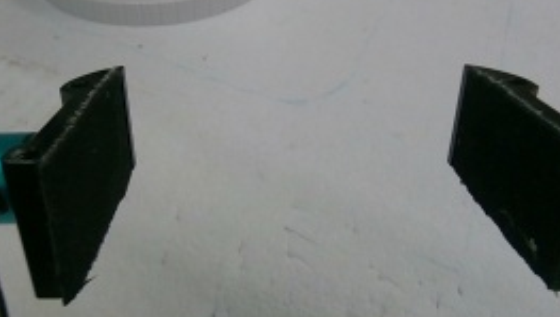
Prompt: Which lies at a shorter distance from the camera: the spot at (x=171, y=47) or the spot at (x=305, y=173)?
Response: The spot at (x=305, y=173)

Prompt: depth check: the spot at (x=173, y=232) vs the spot at (x=437, y=137), which is farther
Response: The spot at (x=437, y=137)

Prompt: Which has more distance from the camera: the spot at (x=152, y=256) or the spot at (x=169, y=39)?
Response: The spot at (x=169, y=39)

